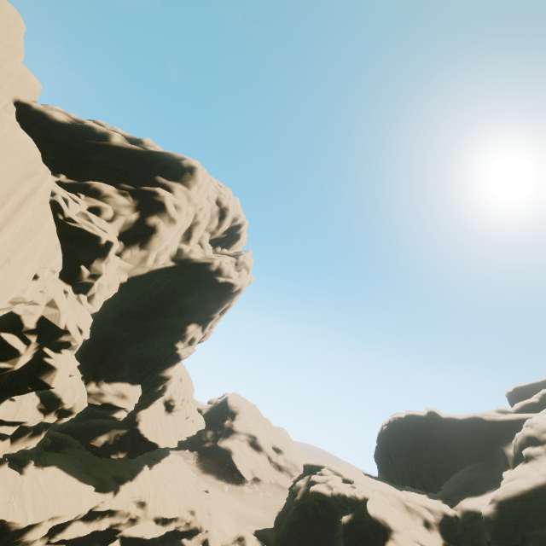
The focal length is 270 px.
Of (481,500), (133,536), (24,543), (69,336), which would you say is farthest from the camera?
(133,536)

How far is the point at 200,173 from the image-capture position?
29.9 metres

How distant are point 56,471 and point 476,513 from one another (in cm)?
4459

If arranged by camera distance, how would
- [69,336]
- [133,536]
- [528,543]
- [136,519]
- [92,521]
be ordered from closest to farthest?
[69,336]
[528,543]
[92,521]
[133,536]
[136,519]

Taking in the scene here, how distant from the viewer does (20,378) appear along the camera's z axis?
49.5 feet

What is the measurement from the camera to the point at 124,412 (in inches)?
1393

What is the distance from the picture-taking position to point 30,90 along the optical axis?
23.9m

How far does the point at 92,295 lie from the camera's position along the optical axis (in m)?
20.8

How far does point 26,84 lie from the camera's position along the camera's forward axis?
2325cm

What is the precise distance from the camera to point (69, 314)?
17.1 m

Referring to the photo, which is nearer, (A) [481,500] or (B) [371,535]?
(B) [371,535]

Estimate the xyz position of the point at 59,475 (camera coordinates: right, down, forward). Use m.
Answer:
(-23.74, 22.51, 30.33)

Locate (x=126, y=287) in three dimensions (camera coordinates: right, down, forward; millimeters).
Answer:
(-14780, 1422, 27578)

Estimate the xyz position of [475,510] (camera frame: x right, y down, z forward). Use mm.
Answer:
(19969, 23417, 26906)

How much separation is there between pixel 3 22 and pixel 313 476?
53.0 meters

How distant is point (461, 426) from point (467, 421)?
4.60 ft

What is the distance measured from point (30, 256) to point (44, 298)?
19.2ft

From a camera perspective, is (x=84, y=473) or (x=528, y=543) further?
(x=84, y=473)

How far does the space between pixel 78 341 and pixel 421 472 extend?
167ft

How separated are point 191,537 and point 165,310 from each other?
3976 cm

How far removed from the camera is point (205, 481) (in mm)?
71312

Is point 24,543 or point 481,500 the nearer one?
point 24,543

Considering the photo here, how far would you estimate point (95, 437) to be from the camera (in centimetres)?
3519
